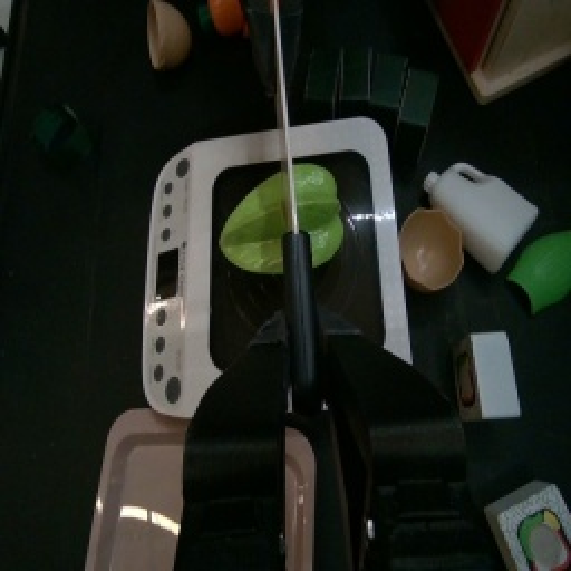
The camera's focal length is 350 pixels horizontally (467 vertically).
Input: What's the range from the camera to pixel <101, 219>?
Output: Approximately 29.4 centimetres.
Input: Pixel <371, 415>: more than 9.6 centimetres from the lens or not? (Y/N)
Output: N
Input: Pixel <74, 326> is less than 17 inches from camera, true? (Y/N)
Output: Y
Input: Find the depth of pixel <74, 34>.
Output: That's 35.3 centimetres.
